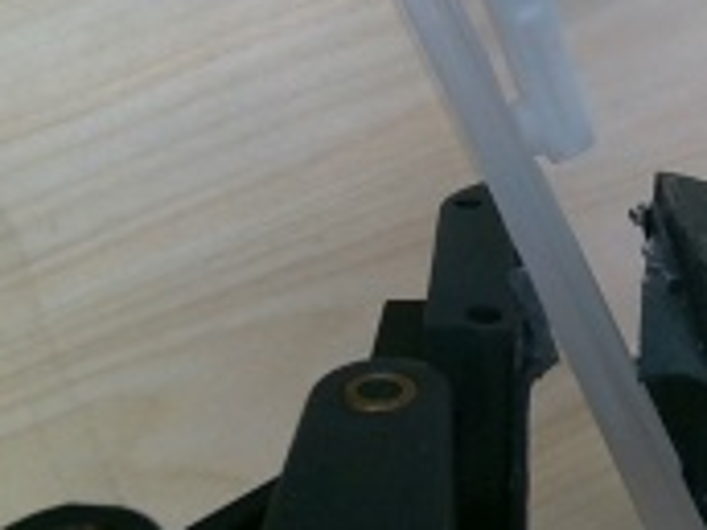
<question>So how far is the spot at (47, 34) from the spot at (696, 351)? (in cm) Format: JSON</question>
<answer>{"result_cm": 15.6}</answer>
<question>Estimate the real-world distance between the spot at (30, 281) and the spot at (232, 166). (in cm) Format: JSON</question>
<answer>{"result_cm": 4.5}</answer>
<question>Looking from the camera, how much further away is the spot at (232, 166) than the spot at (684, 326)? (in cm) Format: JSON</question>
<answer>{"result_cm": 9.8}</answer>
